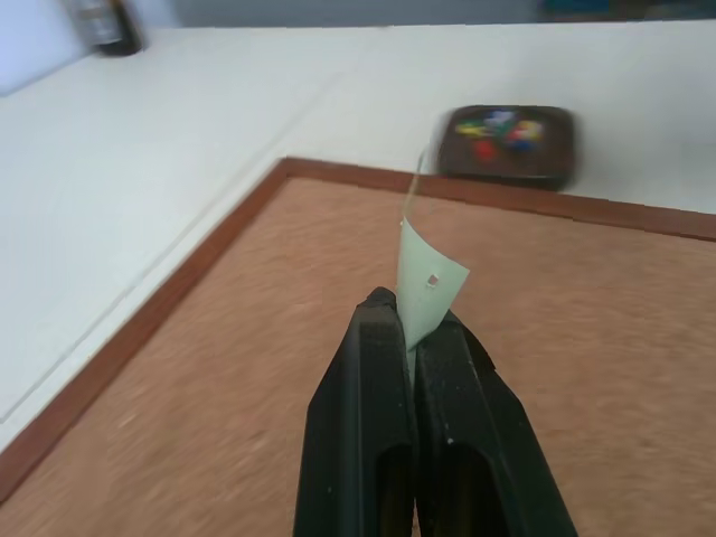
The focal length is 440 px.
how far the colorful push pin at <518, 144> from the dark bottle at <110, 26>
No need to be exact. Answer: 54cm
